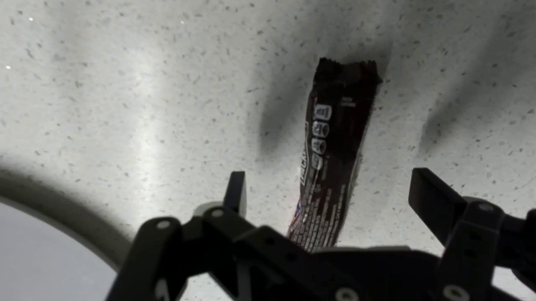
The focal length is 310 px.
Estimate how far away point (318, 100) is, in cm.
14.4
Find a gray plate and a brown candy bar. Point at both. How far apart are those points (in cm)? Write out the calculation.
Gray plate: at (42, 255), depth ≈ 21.1 cm
Brown candy bar: at (335, 146), depth ≈ 14.9 cm
Offset in the image plane ≈ 20.4 cm
Depth offset = 21.1 - 14.9 = 6.2 cm
Total distance = √(offset in the image plane² + depth offset²) = √(20.4² + 6.2²) = 21.3 cm
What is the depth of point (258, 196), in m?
0.195
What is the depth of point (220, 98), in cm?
16.6
